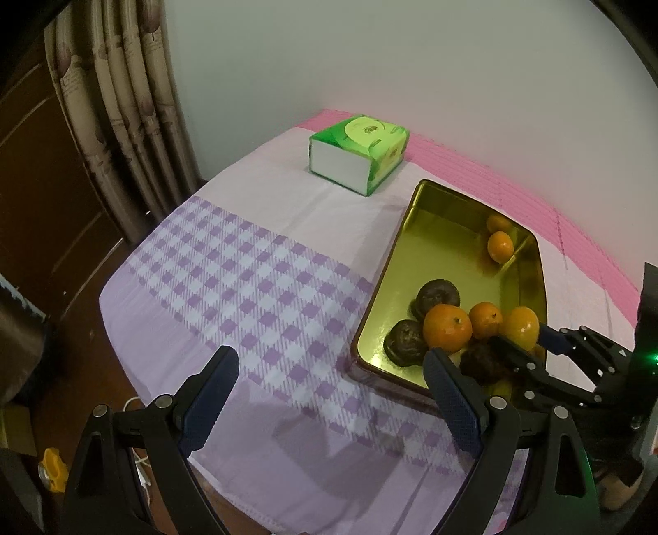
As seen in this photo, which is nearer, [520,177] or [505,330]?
[505,330]

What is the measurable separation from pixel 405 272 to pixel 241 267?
168 millimetres

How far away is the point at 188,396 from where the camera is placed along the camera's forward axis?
7.0 centimetres

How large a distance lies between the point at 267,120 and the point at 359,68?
1.049 ft

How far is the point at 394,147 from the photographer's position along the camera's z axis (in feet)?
1.001

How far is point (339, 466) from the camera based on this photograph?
0.510 ft

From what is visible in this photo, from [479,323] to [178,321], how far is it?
0.931 feet

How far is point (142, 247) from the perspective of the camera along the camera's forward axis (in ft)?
0.829

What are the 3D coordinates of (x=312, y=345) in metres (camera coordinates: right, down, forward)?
(-0.014, 0.056, 0.206)

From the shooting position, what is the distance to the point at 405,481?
0.148 m

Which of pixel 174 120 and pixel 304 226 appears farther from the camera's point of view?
pixel 174 120

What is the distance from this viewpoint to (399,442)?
0.167 meters

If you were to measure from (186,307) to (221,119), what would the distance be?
0.742 m

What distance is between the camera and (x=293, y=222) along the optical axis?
0.922 feet

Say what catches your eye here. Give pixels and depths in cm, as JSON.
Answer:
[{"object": "purple checked tablecloth", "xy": [247, 288], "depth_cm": 23.3}, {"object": "fruit", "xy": [521, 327], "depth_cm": 15.2}]

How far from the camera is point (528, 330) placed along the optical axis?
0.489 feet

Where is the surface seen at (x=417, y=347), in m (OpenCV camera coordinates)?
(0.071, 0.056, 0.190)

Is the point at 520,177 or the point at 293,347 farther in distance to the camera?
the point at 520,177
